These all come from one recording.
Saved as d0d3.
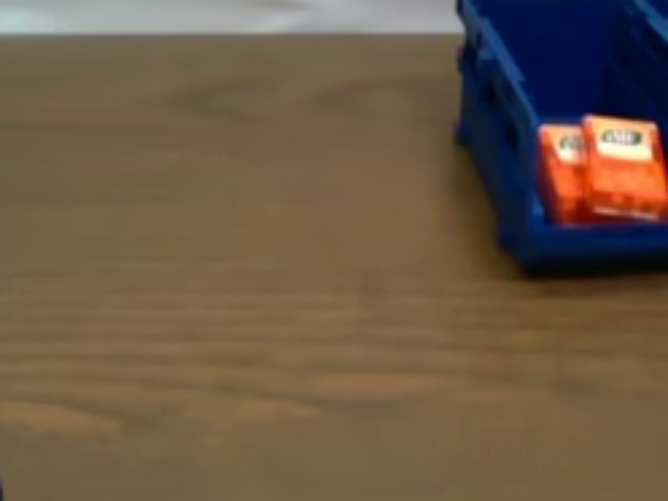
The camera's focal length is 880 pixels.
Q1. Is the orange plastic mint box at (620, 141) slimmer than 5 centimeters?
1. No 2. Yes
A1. 2.

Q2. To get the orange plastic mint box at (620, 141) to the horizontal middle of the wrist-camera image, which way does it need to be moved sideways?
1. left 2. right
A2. 1.

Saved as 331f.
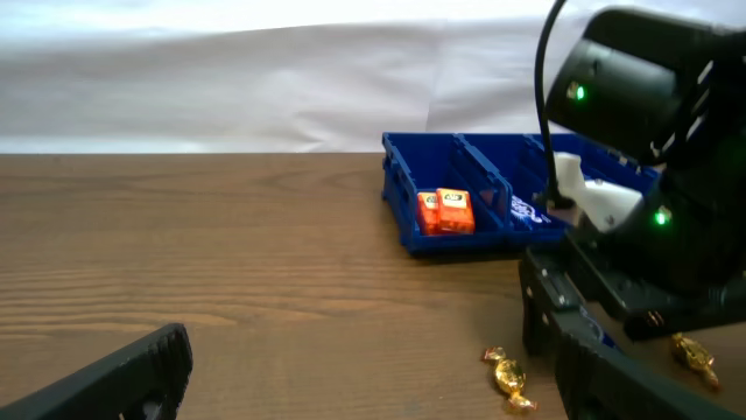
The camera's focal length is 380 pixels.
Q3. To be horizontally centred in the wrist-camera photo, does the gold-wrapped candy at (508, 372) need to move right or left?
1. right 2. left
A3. 2.

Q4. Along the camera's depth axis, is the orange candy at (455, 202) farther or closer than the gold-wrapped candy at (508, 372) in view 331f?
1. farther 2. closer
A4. 1.

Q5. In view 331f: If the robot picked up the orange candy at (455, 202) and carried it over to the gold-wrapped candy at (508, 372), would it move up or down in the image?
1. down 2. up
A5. 1.

